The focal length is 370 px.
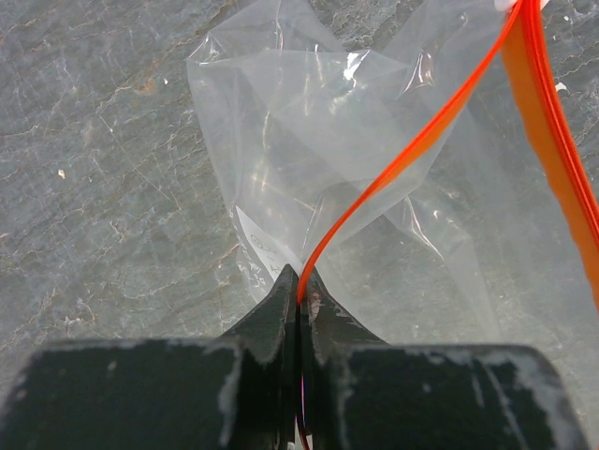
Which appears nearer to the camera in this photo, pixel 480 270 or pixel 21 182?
pixel 480 270

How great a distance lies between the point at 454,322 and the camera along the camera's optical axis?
29.5cm

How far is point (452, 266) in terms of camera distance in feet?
0.965

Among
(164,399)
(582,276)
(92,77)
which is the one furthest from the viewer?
(92,77)

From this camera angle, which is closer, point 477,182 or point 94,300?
point 477,182

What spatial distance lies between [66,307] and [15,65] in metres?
0.253

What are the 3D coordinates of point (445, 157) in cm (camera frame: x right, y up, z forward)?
(11.2, 5.3, 29.3)

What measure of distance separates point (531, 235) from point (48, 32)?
19.06 inches

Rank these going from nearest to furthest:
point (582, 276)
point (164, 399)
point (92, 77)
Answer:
point (164, 399) < point (582, 276) < point (92, 77)

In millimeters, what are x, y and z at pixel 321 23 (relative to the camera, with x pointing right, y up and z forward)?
(14, 170, 308)

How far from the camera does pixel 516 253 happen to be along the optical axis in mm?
285

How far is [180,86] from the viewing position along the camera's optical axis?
1.100ft

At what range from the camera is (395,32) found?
0.297 meters

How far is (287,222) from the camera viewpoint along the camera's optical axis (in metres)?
0.314

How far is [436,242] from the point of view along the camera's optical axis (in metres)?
0.296

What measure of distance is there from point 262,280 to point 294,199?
0.255 feet

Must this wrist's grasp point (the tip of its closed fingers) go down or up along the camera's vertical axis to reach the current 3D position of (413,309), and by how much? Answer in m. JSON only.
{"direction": "down", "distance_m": 0.051}

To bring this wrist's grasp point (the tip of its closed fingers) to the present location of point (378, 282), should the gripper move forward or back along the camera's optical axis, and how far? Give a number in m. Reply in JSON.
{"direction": "forward", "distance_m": 0.157}

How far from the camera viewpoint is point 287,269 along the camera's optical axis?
0.457 feet

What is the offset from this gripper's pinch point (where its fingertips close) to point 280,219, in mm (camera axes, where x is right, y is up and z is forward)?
(-19, 23, 166)

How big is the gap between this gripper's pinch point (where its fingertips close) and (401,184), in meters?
0.178

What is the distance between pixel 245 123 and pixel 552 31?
251 millimetres

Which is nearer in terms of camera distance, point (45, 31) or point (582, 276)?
point (582, 276)

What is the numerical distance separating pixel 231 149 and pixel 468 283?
22.9cm

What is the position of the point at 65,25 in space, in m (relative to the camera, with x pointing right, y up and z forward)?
(-0.237, 0.196, 0.357)

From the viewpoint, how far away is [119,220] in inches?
13.86

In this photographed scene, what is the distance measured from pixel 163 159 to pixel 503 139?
11.56 inches
